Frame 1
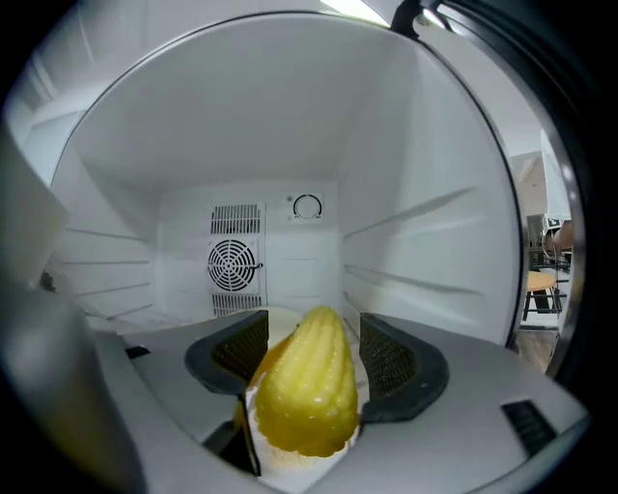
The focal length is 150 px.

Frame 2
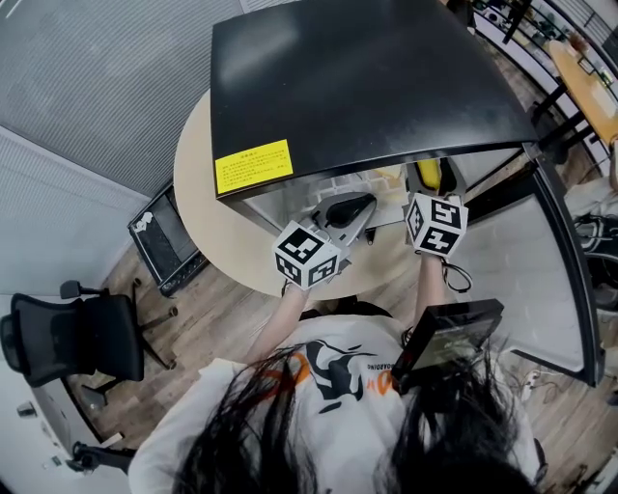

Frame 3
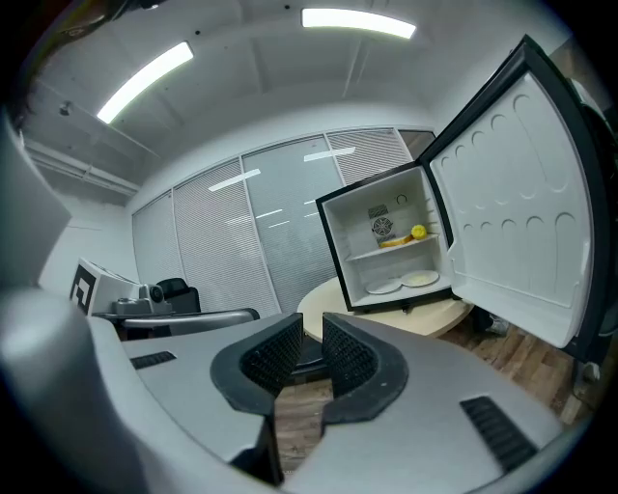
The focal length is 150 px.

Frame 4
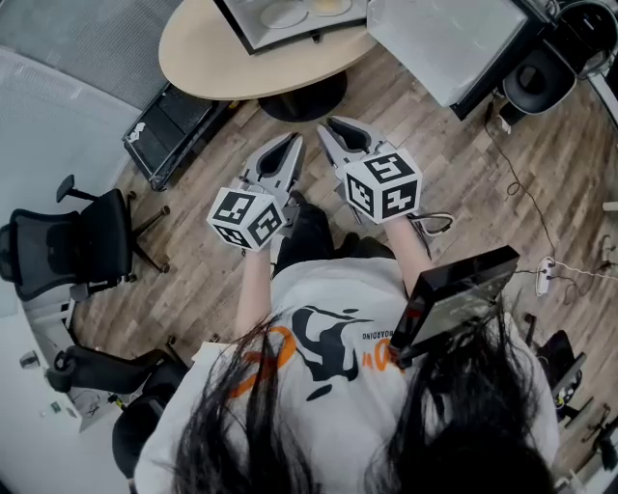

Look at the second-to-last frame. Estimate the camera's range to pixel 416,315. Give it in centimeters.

~37.4 cm.

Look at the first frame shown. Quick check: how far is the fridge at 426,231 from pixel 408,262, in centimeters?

~2.2 cm.

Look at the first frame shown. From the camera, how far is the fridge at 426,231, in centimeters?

~6.5 cm.

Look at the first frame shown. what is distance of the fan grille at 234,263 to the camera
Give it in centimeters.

~20.8 cm.

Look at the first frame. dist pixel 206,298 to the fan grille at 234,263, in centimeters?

~9.0 cm.

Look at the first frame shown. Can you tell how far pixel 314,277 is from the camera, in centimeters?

~22.0 cm.

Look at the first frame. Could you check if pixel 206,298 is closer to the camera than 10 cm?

No.

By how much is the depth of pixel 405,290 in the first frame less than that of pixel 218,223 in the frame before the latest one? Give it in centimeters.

144.9 cm.

